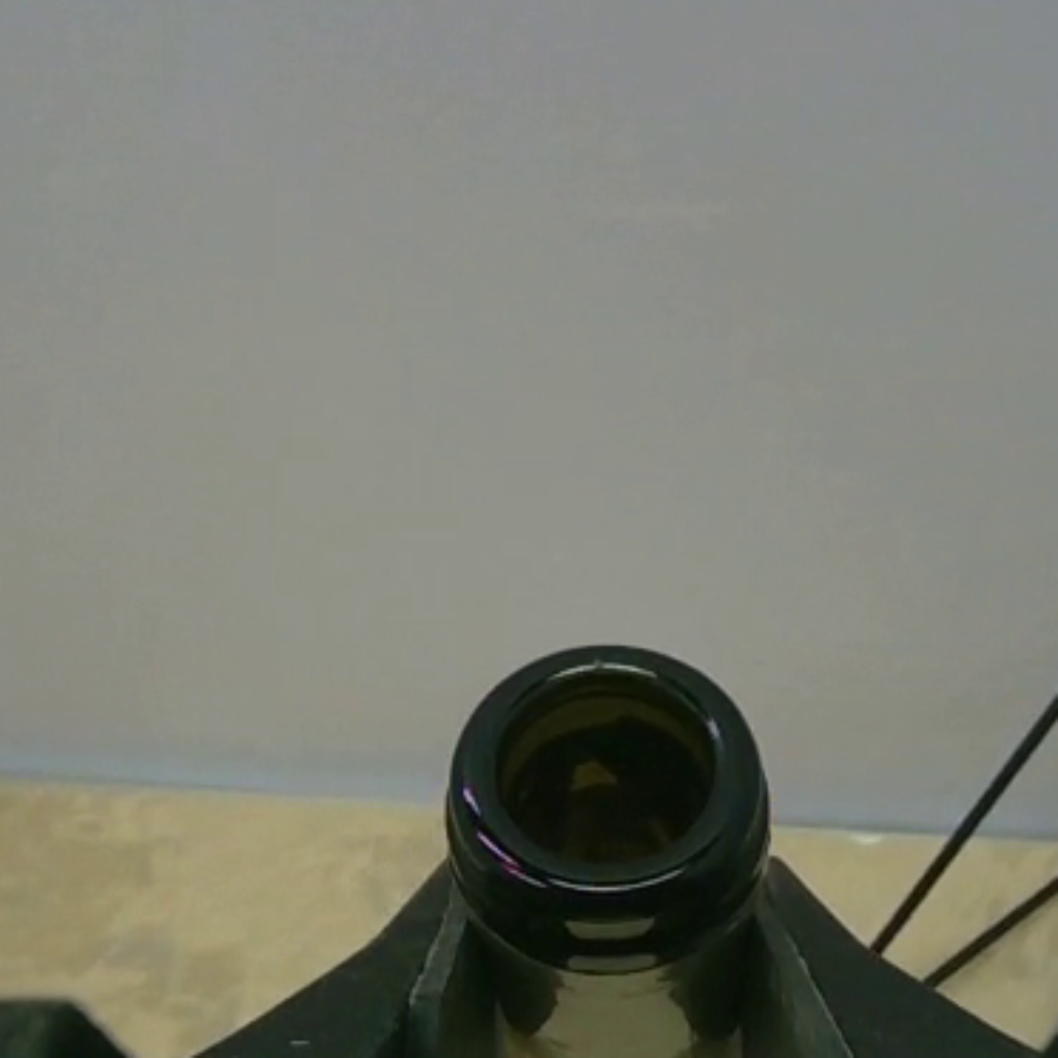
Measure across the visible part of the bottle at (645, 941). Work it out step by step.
Physical span ≈ 2.3 cm
Edges: (482, 941), (746, 941)
Span in pixels = 746 - 482 = 264 px
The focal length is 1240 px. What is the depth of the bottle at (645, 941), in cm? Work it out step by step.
Distance = focal length × physical span / span in pixels = 1240 × 2.3 / 264 = 10.8 cm
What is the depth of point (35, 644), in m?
0.543
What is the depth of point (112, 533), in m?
0.484
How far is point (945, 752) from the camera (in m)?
0.494
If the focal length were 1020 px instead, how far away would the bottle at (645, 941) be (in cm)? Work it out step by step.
Distance = focal length × physical span / span in pixels = 1020 × 2.3 / 264 = 8.9 cm
